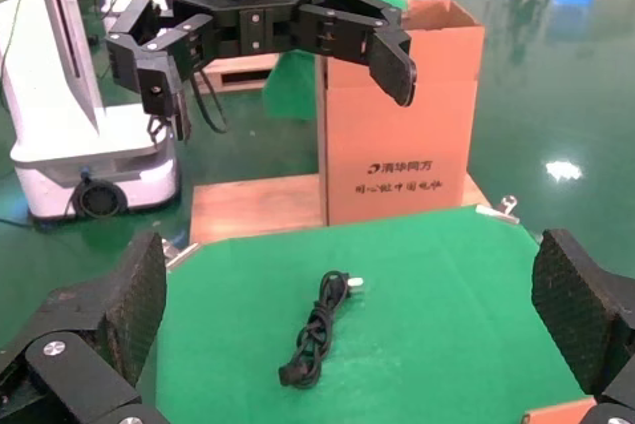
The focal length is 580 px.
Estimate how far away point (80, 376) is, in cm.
9.3
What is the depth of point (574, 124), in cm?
235.8
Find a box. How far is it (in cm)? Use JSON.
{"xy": [392, 146], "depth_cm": 151.1}
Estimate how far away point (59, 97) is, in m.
2.048
